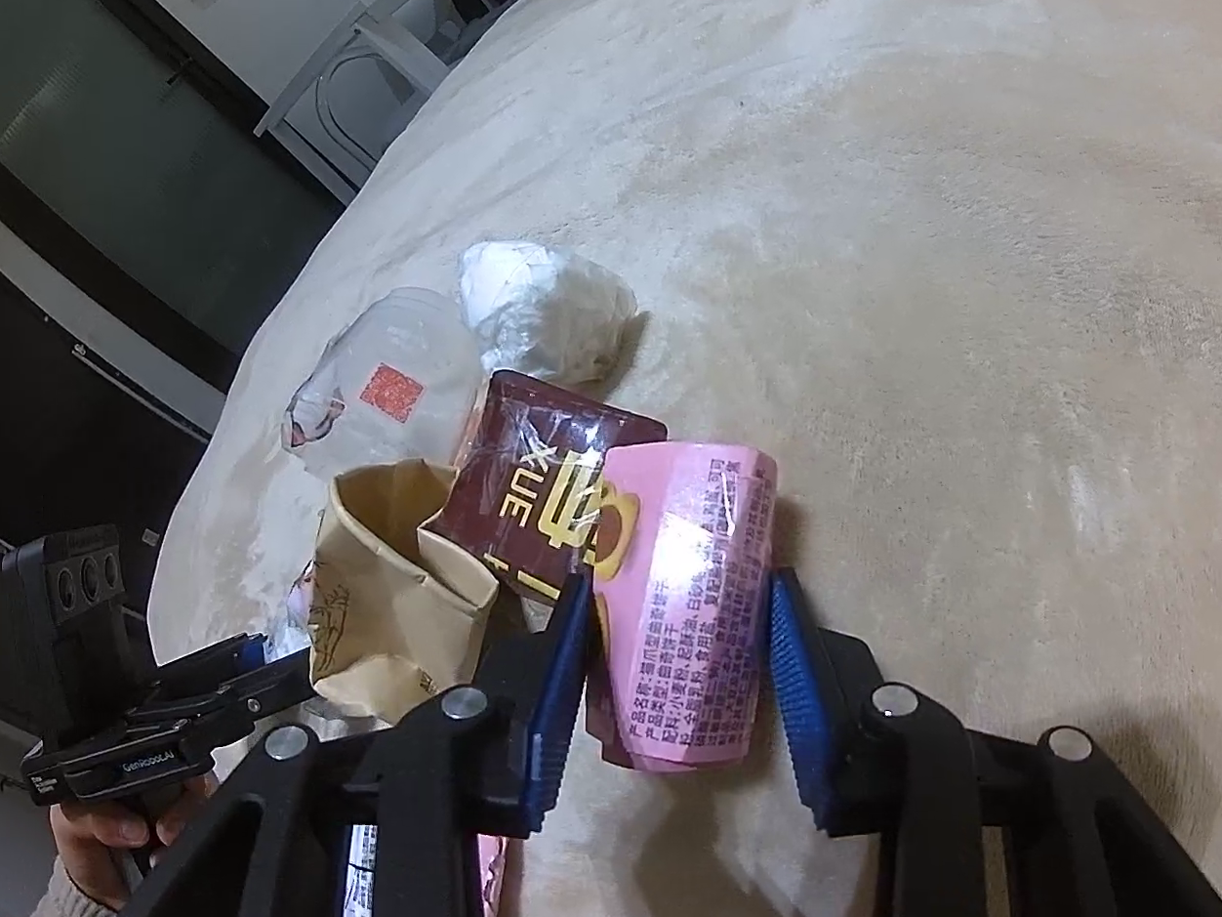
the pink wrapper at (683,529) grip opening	3 centimetres
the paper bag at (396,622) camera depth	15 centimetres
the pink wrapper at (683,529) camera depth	11 centimetres
